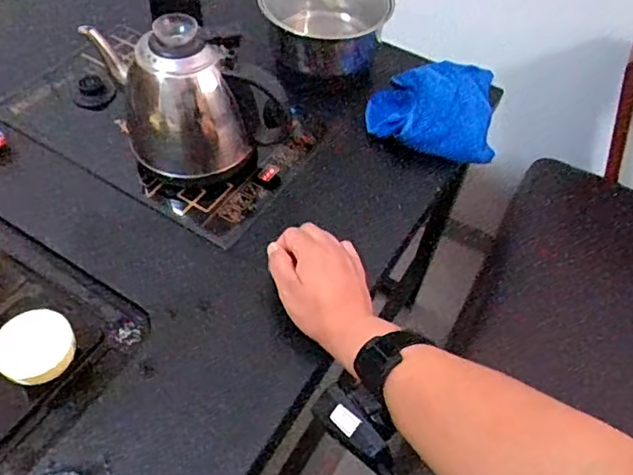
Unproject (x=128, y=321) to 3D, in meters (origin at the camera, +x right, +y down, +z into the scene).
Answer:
(-0.176, 0.079, 0.511)

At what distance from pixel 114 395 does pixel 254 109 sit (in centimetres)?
30.9

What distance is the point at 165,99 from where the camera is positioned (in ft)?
1.799

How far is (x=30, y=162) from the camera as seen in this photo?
0.619 m

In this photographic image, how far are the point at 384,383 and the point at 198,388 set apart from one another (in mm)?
170

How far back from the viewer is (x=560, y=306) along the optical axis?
3.031ft

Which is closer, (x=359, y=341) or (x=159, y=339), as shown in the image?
(x=359, y=341)

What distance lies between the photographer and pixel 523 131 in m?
1.137

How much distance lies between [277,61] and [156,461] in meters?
0.485

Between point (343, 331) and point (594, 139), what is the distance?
0.679m

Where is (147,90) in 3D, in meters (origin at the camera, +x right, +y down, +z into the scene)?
(-0.168, -0.146, 0.542)

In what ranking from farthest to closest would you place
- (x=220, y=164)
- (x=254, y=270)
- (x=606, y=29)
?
(x=606, y=29) → (x=220, y=164) → (x=254, y=270)

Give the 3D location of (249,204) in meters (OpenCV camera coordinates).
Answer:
(-0.073, -0.036, 0.598)

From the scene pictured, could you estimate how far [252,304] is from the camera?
520 mm

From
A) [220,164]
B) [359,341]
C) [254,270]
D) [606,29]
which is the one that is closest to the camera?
[359,341]

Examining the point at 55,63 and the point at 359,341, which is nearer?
the point at 359,341

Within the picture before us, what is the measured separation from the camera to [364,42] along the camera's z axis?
67.6cm

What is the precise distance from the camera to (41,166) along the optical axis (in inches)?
24.28

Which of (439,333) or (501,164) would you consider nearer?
(501,164)

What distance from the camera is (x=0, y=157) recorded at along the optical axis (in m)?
0.617

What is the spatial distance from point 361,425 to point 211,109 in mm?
350

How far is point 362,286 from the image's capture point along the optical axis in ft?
1.634

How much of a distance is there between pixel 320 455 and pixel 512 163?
0.700 metres
